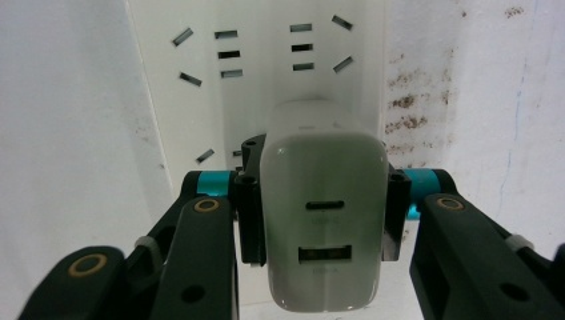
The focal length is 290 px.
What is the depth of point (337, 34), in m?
0.099
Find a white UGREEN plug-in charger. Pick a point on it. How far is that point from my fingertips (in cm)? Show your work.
Where the fingertips would meet: at (305, 176), depth: about 11.2 cm
White UGREEN plug-in charger: at (324, 163), depth: about 6.8 cm
Forward = object depth - fingertip depth = 6.8 - 11.2 = -4.4 cm
Right of the fingertips: about 0.1 cm
Down from the fingertips: about -0.6 cm
Total distance = sqrt(forward^2 + right^2 + down^2) = sqrt((-4.4)^2 + 0.1^2 + (-0.6)^2) = 4.4 cm
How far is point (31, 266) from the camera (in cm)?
15.2
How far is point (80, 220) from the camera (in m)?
0.145
